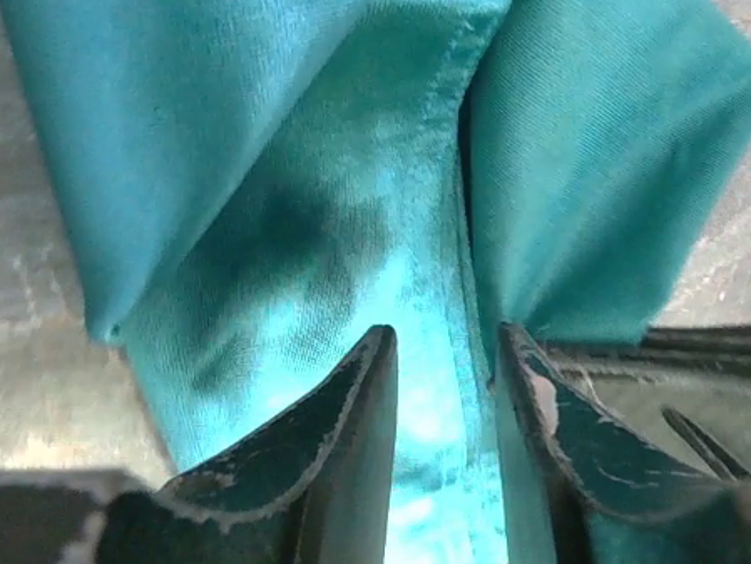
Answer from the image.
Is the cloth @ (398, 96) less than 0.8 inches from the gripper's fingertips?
no
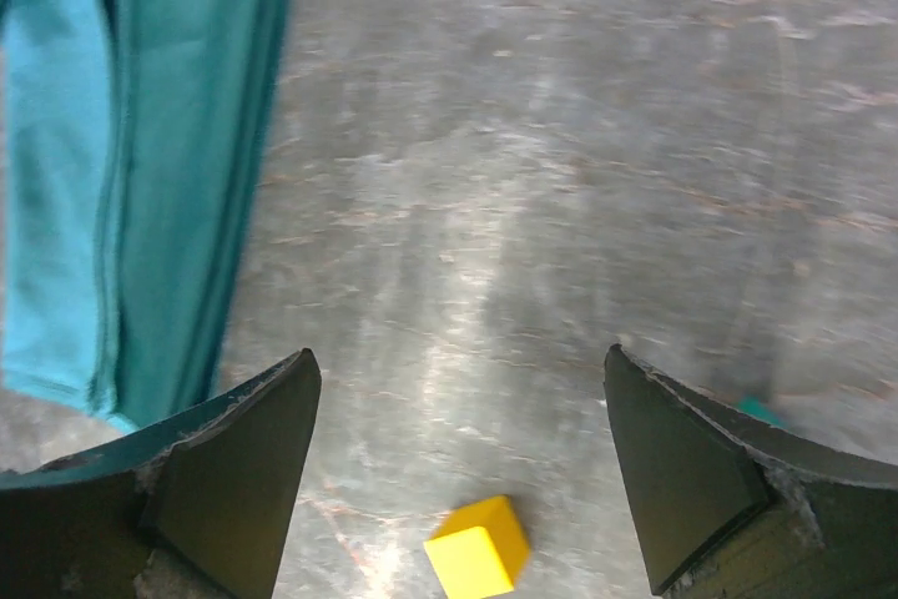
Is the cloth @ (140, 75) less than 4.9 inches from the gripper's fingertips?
no
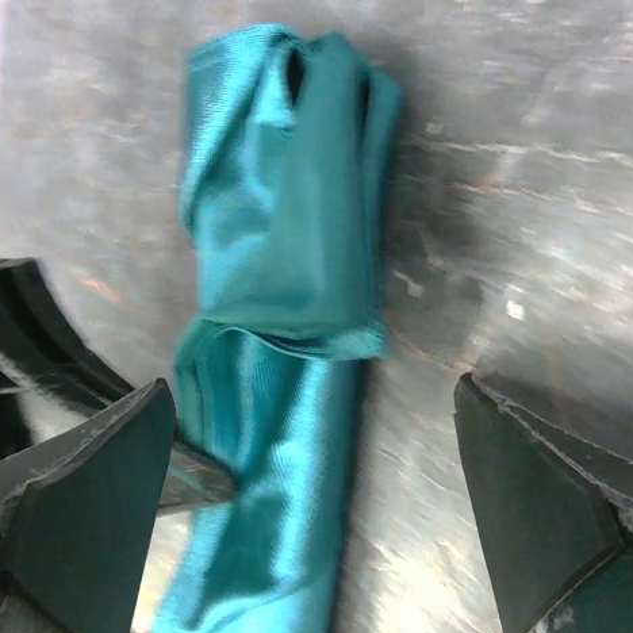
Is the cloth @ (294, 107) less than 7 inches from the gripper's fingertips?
yes
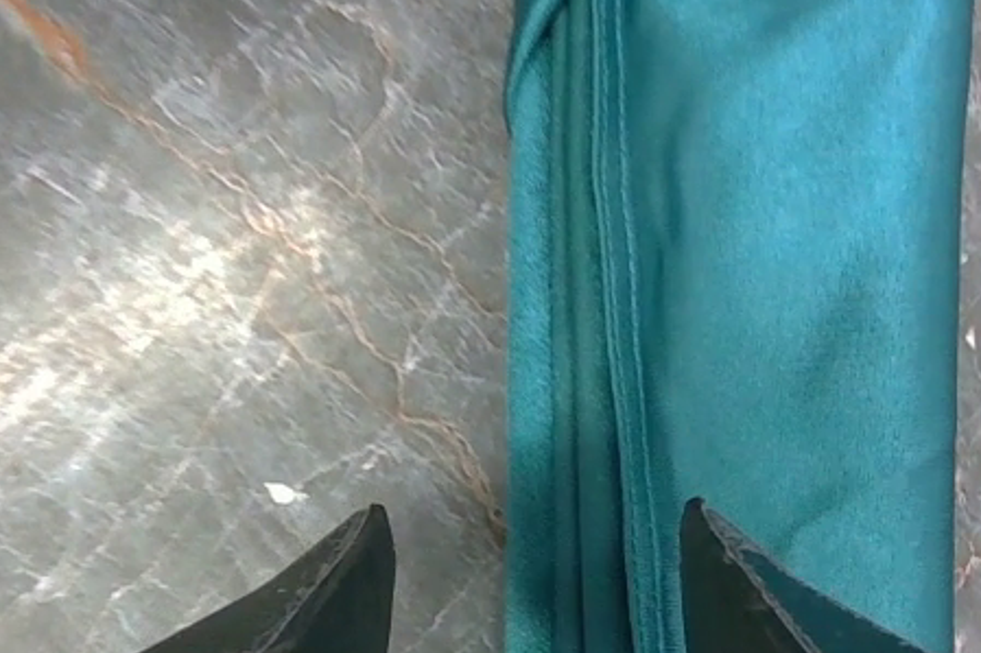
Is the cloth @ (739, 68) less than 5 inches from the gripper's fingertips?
yes
